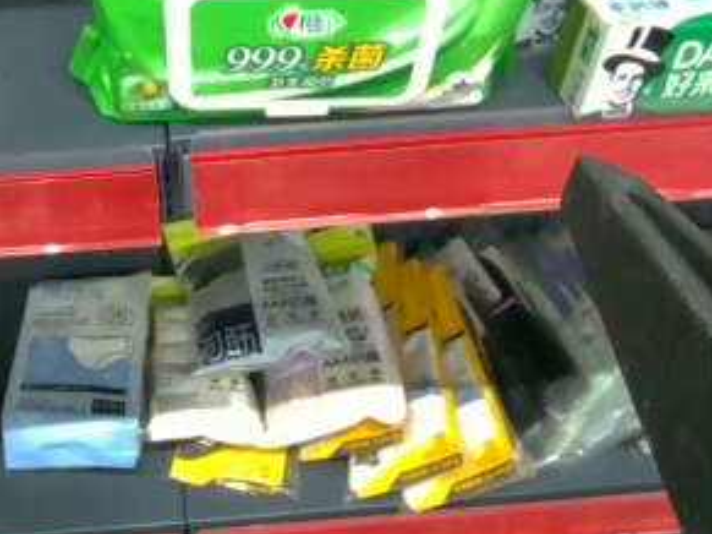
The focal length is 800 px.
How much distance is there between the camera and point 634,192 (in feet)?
0.41

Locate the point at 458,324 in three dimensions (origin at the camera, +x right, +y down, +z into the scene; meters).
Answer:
(0.087, 0.050, 0.755)

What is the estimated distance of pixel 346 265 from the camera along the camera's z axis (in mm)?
761

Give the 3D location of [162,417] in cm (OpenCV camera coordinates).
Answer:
(-16.0, 12.5, 65.9)

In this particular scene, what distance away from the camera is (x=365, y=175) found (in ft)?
1.04

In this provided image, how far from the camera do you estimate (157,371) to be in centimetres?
68.4

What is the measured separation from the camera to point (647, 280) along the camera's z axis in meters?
0.12

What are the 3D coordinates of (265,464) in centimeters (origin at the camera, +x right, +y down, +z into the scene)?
(-7.6, 16.3, 67.6)

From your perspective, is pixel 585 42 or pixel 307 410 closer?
pixel 585 42

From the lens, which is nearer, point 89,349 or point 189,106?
point 189,106

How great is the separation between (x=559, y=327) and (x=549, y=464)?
0.16 meters

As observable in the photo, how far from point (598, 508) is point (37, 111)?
503mm

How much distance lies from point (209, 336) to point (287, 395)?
8.0cm

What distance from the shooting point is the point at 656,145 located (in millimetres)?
338

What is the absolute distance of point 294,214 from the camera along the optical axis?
0.32 metres

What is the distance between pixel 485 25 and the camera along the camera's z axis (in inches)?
11.58

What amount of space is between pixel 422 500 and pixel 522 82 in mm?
406

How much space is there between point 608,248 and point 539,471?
1.867 feet

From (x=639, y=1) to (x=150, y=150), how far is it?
0.19 m

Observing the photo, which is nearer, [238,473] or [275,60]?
[275,60]

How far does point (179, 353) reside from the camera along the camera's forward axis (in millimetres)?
692
